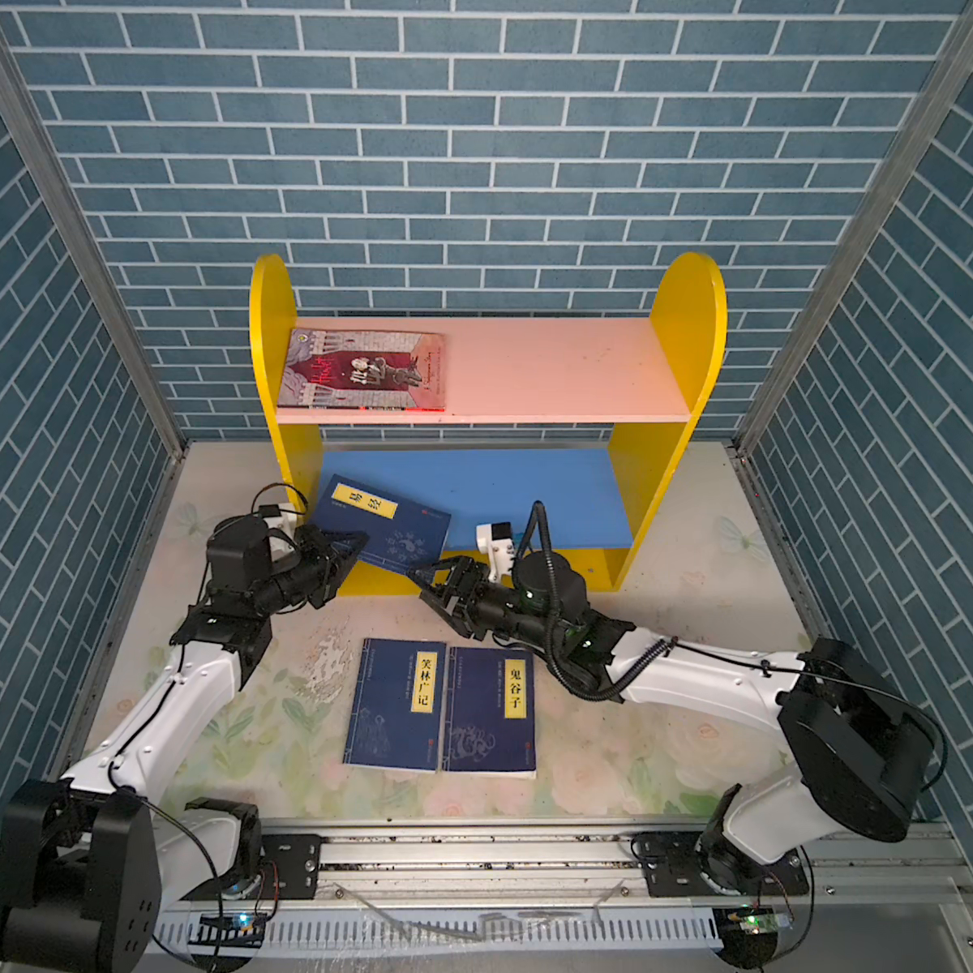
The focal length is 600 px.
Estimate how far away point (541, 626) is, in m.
0.68
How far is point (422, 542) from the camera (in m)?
0.84
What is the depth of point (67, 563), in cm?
91.5
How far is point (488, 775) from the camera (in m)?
0.82
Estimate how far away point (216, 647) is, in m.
0.59
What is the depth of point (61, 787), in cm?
42.4
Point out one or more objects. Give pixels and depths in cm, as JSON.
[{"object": "illustrated red grey book", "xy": [367, 370], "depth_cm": 74.1}, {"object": "blue book underneath", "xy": [490, 730], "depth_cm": 85.6}, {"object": "blue book", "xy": [396, 703], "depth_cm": 87.2}]
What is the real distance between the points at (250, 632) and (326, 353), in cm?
35.6
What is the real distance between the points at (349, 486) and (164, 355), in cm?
53.0
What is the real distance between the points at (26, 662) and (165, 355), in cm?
58.9
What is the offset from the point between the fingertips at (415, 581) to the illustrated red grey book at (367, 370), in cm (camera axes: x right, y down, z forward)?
-5.8, -26.8, -4.5
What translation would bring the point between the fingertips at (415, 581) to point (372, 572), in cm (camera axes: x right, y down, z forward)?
-5.8, -1.2, 0.9
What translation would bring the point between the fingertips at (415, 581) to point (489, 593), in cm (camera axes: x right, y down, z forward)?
9.2, 0.5, -6.7
